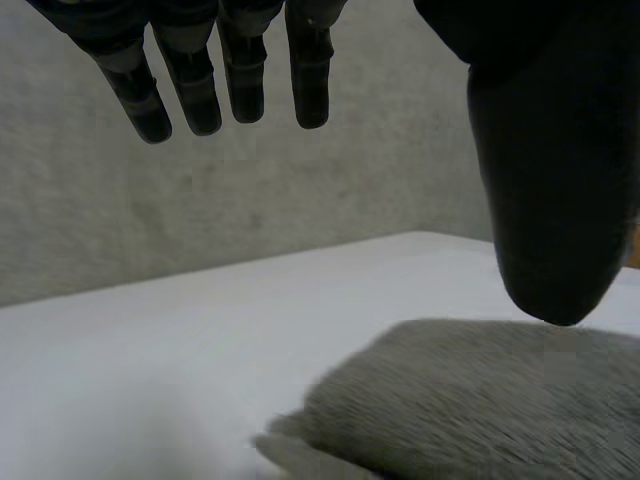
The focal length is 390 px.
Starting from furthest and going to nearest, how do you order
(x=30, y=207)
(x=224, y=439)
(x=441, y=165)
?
(x=441, y=165)
(x=30, y=207)
(x=224, y=439)

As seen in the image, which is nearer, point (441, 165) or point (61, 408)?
point (61, 408)

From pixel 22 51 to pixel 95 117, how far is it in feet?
0.34

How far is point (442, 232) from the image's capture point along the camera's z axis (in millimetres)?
1031

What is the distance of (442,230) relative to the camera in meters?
1.03

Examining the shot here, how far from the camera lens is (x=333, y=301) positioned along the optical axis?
51.1 centimetres

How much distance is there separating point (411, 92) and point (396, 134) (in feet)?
0.34

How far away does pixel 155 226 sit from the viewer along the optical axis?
60.9 cm

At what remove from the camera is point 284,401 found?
307mm

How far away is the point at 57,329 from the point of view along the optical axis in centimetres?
44.1

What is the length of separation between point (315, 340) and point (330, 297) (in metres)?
0.13

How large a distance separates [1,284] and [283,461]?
52.4cm

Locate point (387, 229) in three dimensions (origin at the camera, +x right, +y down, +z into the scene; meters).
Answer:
(0.154, -0.032, 0.909)

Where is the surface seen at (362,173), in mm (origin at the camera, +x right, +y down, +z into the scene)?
(88, -149, 836)

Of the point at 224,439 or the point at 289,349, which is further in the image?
the point at 289,349

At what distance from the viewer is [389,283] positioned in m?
0.58

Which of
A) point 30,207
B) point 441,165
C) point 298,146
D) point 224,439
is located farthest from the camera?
point 441,165

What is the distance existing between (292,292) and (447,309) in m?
0.21

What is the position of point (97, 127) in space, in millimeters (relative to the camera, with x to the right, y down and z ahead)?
(-311, -161, 542)

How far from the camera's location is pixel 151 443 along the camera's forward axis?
26.9cm

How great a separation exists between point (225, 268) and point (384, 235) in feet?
1.29

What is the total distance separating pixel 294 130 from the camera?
2.377 ft
